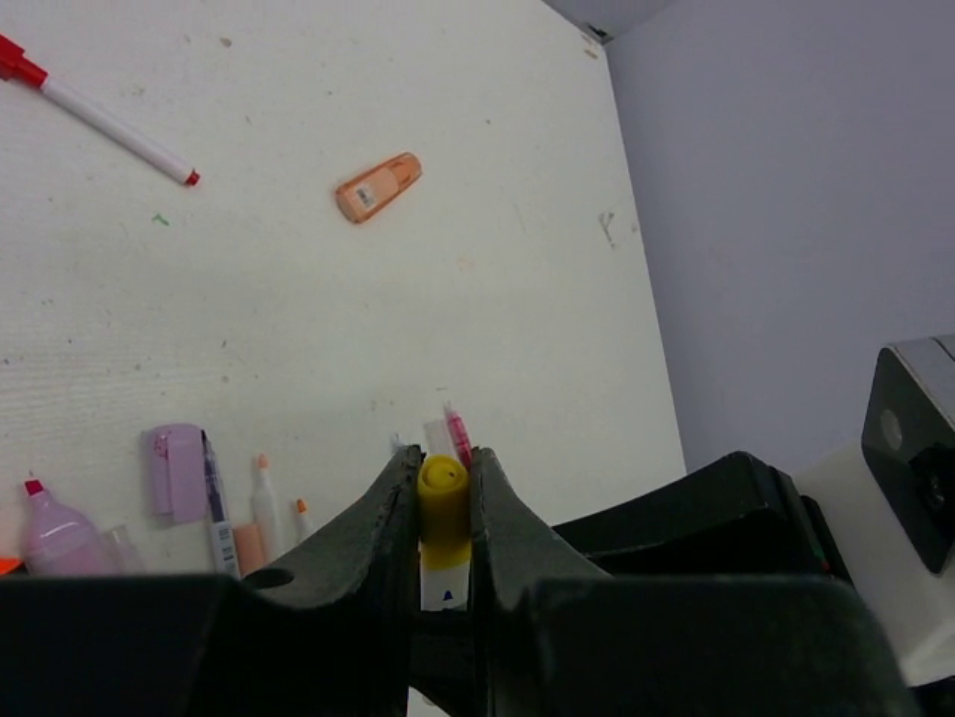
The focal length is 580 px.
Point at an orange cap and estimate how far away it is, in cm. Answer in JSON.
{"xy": [376, 185], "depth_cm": 39.2}
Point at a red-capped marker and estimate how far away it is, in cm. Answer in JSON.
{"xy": [105, 118], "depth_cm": 27.4}
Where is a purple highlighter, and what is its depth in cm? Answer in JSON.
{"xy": [52, 529], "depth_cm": 22.7}
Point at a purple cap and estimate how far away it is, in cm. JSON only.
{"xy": [173, 471], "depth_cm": 26.1}
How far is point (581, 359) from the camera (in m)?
0.574
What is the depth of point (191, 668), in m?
0.031
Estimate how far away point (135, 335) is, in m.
0.274
